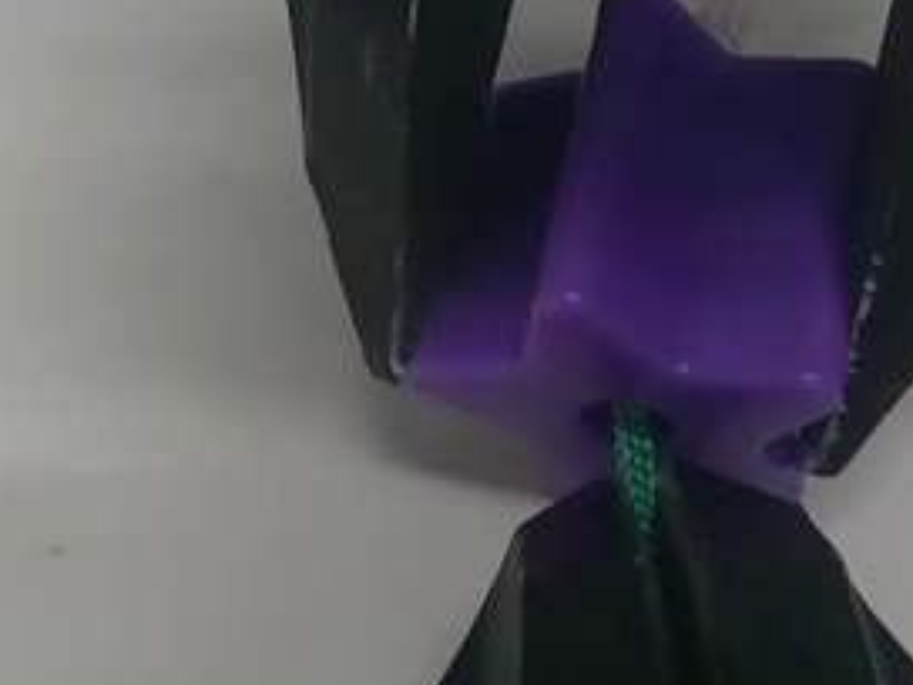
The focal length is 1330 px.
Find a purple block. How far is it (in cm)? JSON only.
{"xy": [656, 250], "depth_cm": 8.9}
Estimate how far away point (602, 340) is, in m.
0.087
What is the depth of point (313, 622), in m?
0.103
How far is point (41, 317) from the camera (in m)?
0.118
